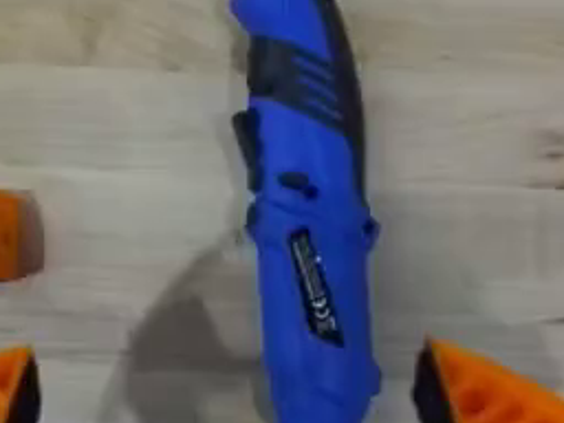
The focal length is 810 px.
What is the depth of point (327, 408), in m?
0.334
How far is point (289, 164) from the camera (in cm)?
33.3
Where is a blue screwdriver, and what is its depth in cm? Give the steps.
Pixel: (302, 230)
Opposite edges: (255, 246), (375, 232)
Span in pixels = √((375 − 255)² + (246 − 232)²) = 121 px
True span ≈ 5.3 cm
Distance = focal length × true span / span in pixels = 810 × 5.3 / 121 = 35.5 cm
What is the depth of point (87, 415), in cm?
38.1
